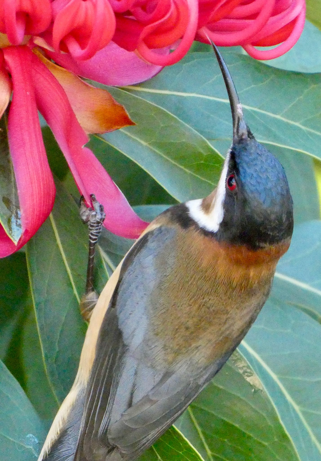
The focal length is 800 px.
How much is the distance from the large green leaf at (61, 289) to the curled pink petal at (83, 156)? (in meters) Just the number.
0.036
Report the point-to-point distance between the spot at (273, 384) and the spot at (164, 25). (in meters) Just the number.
0.101
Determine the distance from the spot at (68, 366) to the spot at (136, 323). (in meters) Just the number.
0.022
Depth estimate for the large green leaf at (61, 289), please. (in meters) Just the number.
0.186
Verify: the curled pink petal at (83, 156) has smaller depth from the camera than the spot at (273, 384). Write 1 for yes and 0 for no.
1
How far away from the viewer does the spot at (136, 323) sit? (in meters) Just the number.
0.197
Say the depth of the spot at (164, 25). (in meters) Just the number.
0.148
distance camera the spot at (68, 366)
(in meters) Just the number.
0.183
